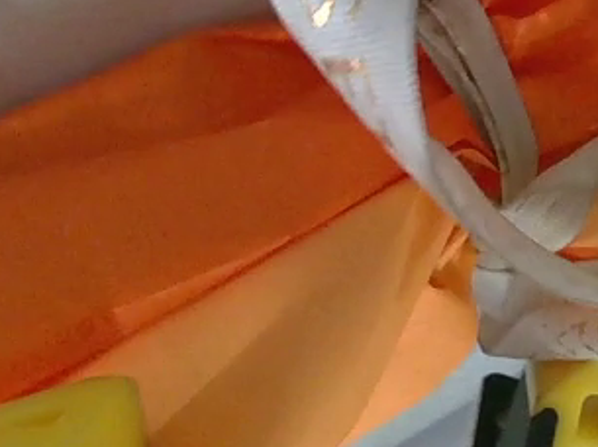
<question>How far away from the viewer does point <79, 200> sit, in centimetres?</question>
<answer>11.7 centimetres.</answer>
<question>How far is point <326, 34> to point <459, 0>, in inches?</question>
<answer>1.8 inches.</answer>
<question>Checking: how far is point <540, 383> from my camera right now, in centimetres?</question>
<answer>18.1 centimetres.</answer>
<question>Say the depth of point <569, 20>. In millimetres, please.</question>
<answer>137 millimetres.</answer>
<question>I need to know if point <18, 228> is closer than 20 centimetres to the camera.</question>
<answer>Yes.</answer>
